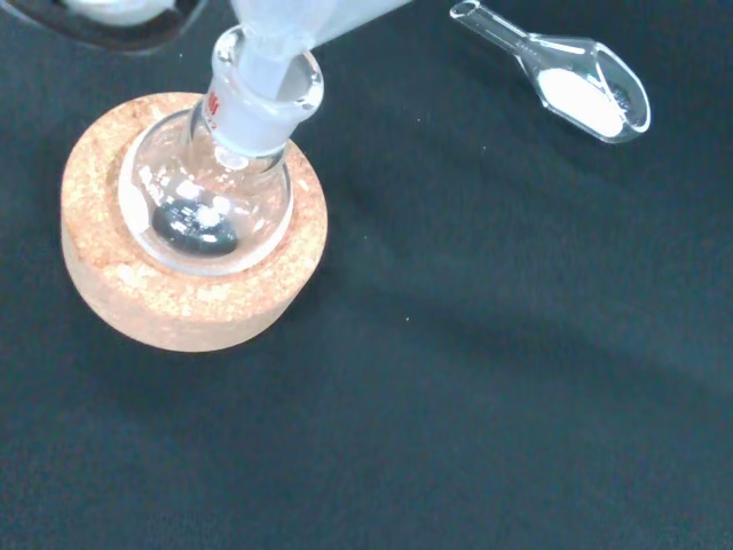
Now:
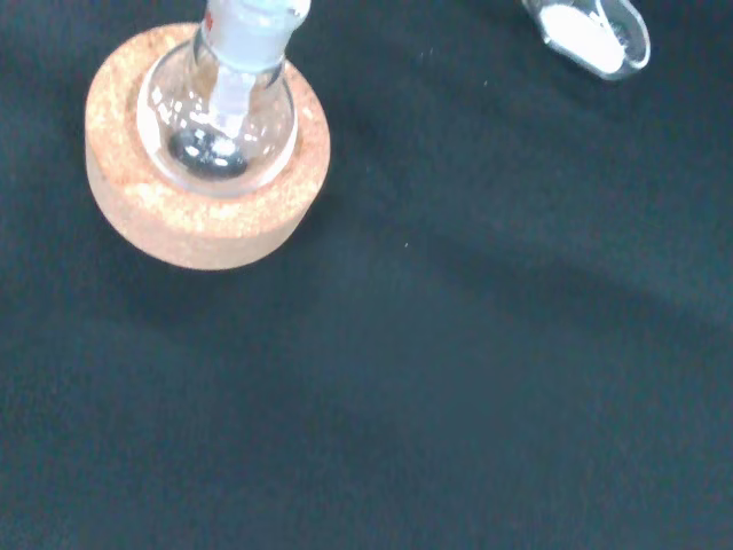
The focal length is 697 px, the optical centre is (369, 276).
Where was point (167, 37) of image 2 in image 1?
[153, 106]
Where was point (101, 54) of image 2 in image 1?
[80, 125]
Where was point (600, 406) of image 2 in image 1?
[616, 491]
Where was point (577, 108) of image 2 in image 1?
[579, 171]
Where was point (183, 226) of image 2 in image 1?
[168, 310]
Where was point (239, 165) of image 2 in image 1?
[230, 241]
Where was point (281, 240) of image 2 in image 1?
[274, 317]
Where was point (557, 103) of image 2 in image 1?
[558, 167]
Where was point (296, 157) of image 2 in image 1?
[291, 232]
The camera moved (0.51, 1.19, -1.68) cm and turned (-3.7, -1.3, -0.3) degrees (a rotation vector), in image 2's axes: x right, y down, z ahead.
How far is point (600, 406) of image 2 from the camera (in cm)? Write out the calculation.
Match in image 1: (616, 491)
Lens distortion: small
Without the rotation = (616, 491) rotated by (3.7, 1.3, 0.3) degrees = (628, 445)
Parallax in y = 445 - 406 = 39 px
Pixels from centre = 445 - 276 = 169 px
Depth = (focal length * move down - pixels from centre * move ahead) / parallax = (697 * 1.19 - 169 * (-1.68)) / 39 = (829.43 - (-283.92)) / 39 = 1113.35 / 39 = 28.5 cm
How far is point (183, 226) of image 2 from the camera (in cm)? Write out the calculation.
Match in image 1: (168, 310)
Lens distortion: small
Without the rotation = (168, 310) rotated by (3.7, 1.3, 0.3) degrees = (185, 264)
Parallax in y = 264 - 226 = 38 px
Pixels from centre = 264 - 276 = -12 px
Depth = (focal length * move down - pixels from centre * move ahead) / parallax = (697 * 1.19 - (-12) * (-1.68)) / 38 = (829.43 - 20.16) / 38 = 809.27 / 38 = 21.3 cm
